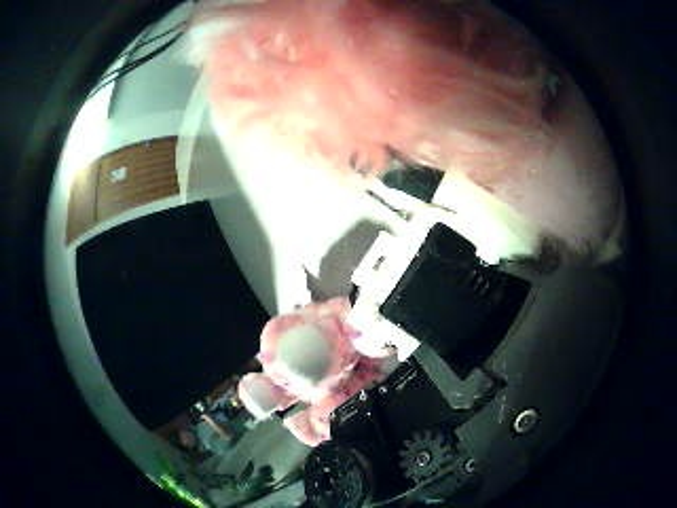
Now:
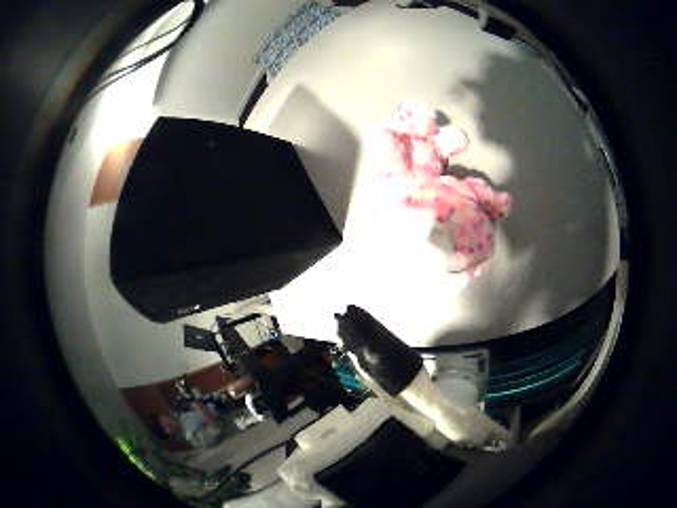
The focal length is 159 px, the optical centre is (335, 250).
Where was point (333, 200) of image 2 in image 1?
[261, 295]
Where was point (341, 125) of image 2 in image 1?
[245, 202]
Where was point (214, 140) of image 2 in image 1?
[123, 271]
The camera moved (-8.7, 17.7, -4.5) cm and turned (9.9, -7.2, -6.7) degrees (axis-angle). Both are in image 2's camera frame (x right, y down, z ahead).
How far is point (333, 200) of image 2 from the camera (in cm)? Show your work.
Match in image 1: (261, 295)
Lens distortion: small
With the camera's turn undone = (261, 295) rotated by (-9.9, 7.2, 6.7) degrees = (274, 315)
Parallax in y = 315 - 200 = 115 px
Pixels from centre = 315 - 250 = 65 px
Depth = (focal length * move down - pixels from centre * move ahead) / parallax = (159 * 17.7 - 65 * (-4.5)) / 115 = (2814.3 - (-292.5)) / 115 = 3106.8 / 115 = 27.0 cm
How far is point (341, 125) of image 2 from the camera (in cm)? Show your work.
Match in image 1: (245, 202)
Lens distortion: too large to triangulate
Depth by eye ~ 22.9 cm
